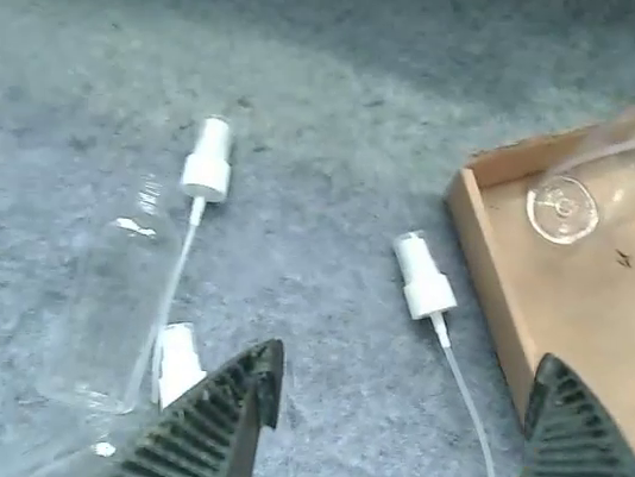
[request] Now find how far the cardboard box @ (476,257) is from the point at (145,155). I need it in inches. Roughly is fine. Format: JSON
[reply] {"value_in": 7}
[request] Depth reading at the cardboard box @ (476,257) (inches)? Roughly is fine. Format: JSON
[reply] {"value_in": 10}
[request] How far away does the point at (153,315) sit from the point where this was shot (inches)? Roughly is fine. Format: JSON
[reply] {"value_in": 11}
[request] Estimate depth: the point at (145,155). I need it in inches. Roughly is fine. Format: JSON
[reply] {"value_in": 11}
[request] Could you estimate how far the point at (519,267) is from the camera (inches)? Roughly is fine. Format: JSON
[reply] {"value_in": 11}
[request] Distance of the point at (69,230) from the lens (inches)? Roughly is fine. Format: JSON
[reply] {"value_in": 11}
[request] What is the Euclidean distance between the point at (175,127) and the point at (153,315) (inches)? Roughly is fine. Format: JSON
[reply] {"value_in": 4}
